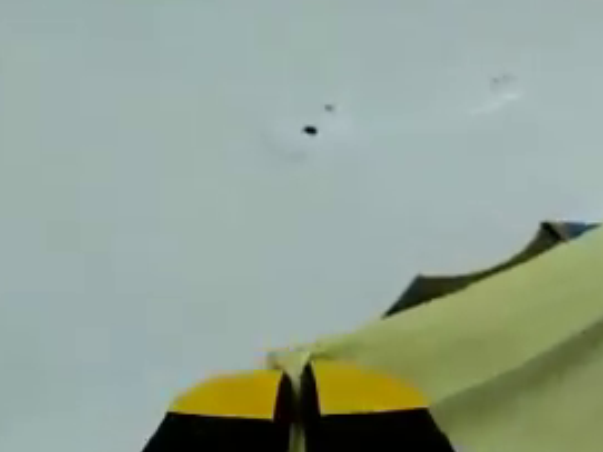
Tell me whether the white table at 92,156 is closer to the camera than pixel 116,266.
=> No.
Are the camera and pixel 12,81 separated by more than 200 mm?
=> Yes.
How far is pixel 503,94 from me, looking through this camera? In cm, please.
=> 41.7 cm.
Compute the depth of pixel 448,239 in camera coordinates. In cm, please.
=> 29.0 cm.
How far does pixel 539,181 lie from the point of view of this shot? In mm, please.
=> 338 mm.
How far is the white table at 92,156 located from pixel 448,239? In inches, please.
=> 9.5 in.
